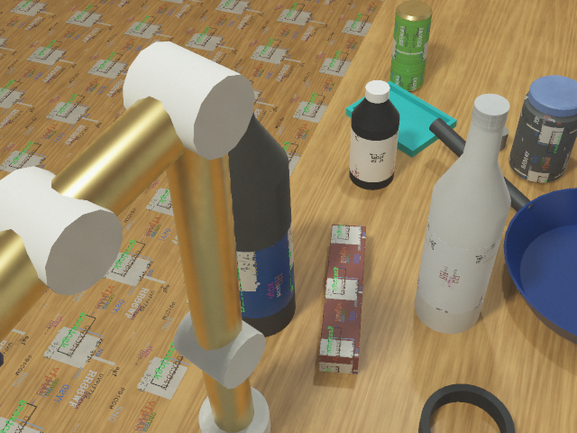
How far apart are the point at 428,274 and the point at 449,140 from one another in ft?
0.815

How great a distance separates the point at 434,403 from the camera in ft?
2.370

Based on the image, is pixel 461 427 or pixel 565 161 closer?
pixel 461 427

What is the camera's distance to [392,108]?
0.894 meters

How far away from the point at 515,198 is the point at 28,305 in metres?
0.660

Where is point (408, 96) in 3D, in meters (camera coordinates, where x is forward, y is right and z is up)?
(1.085, 0.185, 0.184)

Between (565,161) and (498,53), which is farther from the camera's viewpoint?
(498,53)

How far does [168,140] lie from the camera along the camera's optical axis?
1.345ft

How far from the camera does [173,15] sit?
242.9 cm

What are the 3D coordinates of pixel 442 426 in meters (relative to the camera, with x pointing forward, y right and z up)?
(0.731, 0.160, -0.218)

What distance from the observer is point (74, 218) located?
379 mm

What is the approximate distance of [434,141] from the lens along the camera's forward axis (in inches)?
40.42

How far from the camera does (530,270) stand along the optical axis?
2.818 ft

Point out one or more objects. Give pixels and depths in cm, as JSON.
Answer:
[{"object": "jar", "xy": [545, 130], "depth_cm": 89.3}, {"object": "can", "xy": [410, 44], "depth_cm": 104.2}]

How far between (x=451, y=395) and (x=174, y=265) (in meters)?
1.044

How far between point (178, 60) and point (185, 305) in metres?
1.232

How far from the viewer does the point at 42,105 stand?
6.943ft

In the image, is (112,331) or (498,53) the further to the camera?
(112,331)
